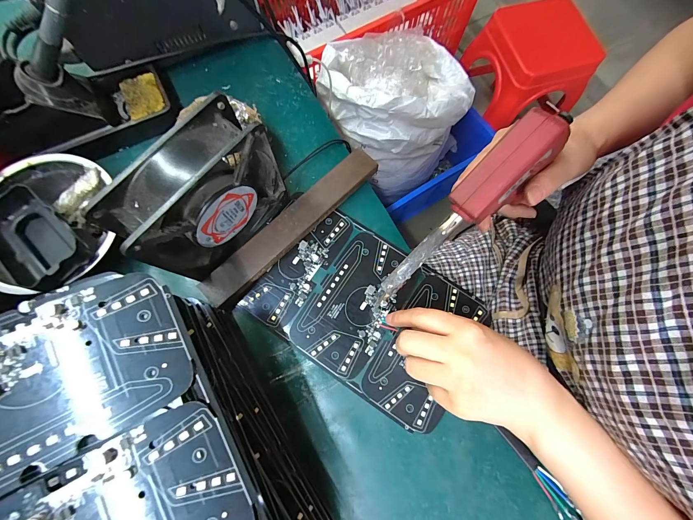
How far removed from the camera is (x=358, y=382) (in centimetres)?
26.6

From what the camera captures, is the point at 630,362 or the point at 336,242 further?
the point at 336,242

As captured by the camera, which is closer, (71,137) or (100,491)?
(100,491)

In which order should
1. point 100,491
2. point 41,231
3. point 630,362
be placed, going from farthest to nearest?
point 41,231, point 630,362, point 100,491

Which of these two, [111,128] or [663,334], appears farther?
[111,128]

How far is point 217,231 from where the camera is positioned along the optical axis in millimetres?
240

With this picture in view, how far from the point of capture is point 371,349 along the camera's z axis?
27.3 cm

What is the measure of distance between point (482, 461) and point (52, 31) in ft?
1.614

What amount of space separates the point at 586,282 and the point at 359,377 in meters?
0.194

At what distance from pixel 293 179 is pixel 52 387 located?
0.240 metres

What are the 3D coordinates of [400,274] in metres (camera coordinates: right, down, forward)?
(0.043, 0.011, 0.234)

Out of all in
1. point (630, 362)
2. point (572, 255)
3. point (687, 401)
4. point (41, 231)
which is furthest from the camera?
point (41, 231)

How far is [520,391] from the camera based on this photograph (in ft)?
0.689

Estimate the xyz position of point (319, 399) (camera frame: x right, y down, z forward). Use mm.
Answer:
(-24, 124, 262)

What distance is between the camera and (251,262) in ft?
0.914

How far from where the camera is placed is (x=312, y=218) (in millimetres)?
289

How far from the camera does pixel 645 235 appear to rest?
7.33 inches

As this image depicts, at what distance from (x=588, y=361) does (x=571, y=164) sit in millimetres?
147

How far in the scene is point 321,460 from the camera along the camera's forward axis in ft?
0.830

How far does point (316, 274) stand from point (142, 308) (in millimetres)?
150

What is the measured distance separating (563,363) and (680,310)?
0.102m

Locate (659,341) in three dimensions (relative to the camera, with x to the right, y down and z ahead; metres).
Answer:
(0.185, 0.048, 0.175)

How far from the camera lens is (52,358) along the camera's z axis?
15.2cm
